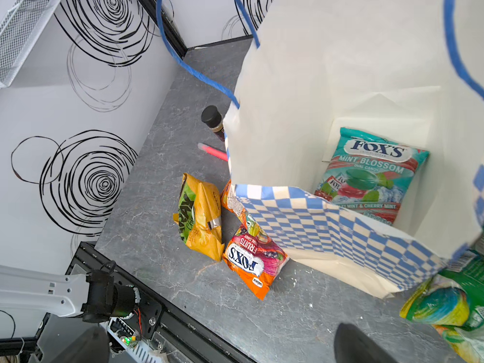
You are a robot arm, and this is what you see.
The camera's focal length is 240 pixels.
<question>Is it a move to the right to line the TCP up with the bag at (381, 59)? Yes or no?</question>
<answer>yes</answer>
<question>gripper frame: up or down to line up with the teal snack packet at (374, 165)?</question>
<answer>down</answer>
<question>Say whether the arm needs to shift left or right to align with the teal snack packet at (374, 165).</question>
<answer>right</answer>
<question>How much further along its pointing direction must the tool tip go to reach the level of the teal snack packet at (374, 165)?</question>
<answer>about 30.5 cm</answer>
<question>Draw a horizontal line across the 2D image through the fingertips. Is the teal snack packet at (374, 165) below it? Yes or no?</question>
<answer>no</answer>
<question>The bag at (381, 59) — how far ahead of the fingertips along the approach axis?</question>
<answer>about 31.7 cm</answer>
